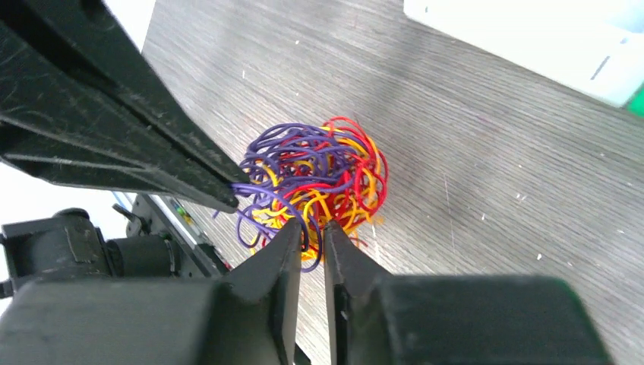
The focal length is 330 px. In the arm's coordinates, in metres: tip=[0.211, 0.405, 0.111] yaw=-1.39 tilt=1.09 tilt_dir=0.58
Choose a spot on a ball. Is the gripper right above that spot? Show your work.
Ball: at (323, 175)
Going straight down, the gripper lands at: (397, 221)
Error right in the image ≈ 0.000 m
Error up in the image ≈ 0.024 m
Image right, in the arm's axes = (cos(yaw), sin(yaw)) = (cos(-1.39), sin(-1.39)) = (0.180, -0.984)
Image up, in the arm's axes = (-sin(yaw), cos(yaw)) = (0.984, 0.180)
Move = error right × image right + error up × image up = 0.000 × (0.180, -0.984) + 0.024 × (0.984, 0.180) = (0.024, 0.004) m
New position = tip + move = (0.211, 0.405) + (0.024, 0.004) = (0.235, 0.409) m
Distance to move = √(0.024² + 0.004²) = 0.024 m
Lined up (within 0.02 m)? 0.024 ≥ 0.02, so no
